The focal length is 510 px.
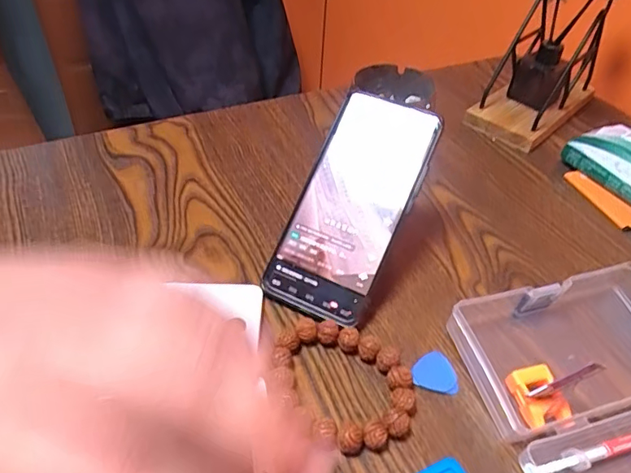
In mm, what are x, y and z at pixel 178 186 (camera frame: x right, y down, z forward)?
(-122, -45, 451)

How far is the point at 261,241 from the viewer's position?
1.344 feet

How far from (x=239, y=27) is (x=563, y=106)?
2.035ft

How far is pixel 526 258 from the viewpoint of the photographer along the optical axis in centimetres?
40.5

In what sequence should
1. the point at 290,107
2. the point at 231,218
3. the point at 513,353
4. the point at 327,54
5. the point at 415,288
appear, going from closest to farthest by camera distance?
the point at 513,353, the point at 415,288, the point at 231,218, the point at 290,107, the point at 327,54

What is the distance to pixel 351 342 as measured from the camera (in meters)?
0.324

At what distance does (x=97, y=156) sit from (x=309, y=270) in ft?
0.838

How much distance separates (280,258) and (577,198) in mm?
296

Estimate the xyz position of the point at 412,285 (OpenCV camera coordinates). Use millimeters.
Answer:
(72, 37, 376)

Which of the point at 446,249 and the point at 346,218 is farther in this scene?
the point at 446,249

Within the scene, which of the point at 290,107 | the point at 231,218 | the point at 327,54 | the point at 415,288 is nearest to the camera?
the point at 415,288

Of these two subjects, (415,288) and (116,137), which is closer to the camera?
(415,288)

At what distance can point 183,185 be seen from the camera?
0.450 metres

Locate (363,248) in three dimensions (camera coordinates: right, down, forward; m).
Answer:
(0.033, 0.008, 0.345)

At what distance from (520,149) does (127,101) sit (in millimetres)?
724

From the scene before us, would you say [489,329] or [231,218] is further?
[231,218]

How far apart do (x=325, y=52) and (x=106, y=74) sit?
1.849ft

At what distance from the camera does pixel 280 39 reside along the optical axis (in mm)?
997

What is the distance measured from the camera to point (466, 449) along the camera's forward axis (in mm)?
289

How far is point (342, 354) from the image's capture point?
331 mm

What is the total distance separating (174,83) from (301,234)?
71.0cm

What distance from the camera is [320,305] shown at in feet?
1.130

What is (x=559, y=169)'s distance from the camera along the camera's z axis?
0.503 meters
